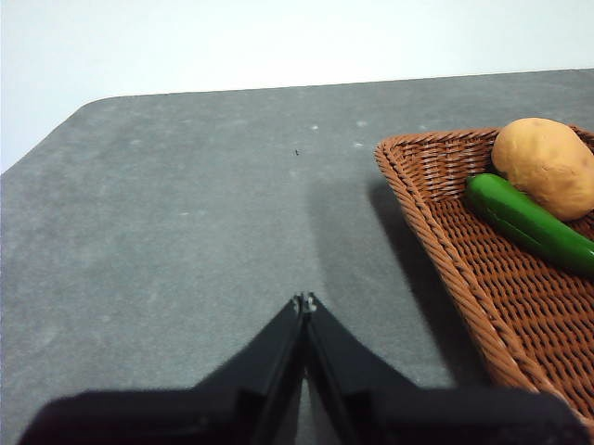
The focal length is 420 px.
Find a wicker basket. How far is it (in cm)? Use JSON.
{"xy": [526, 311], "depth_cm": 26.5}
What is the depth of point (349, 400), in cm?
6.9
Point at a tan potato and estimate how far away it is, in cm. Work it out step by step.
Pixel: (539, 153)
Endpoints: (528, 194), (574, 132)
Apparent size = sqrt((574 - 528)**2 + (194 - 132)**2) = 77 px
True size ~ 6.0 cm
Distance from the camera = focal length * true size / apparent size = 420 * 6.0 / 77 = 32.7 cm
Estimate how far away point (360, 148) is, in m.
0.513
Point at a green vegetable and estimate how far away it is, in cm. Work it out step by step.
Pixel: (492, 197)
Endpoints: (519, 244), (543, 209)
Apparent size = sqrt((543 - 519)**2 + (244 - 209)**2) = 42 px
True size ~ 3.0 cm
Distance from the camera = focal length * true size / apparent size = 420 * 3.0 / 42 = 30.0 cm
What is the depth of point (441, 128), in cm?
55.6
